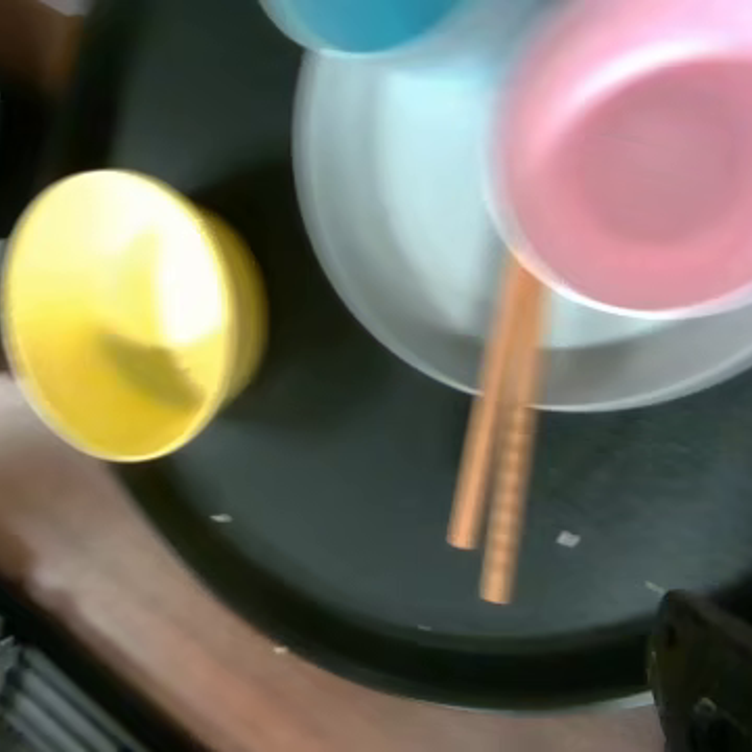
in this photo, which way does the pink cup at <690, 126> have to slide to end up at the light-blue cup at <408, 32>: right or left?
=> Left
Would a 10 centimeters advance along the gripper axis move the fingertips beyond the level of the pink cup at <690, 126>?
=> Nope
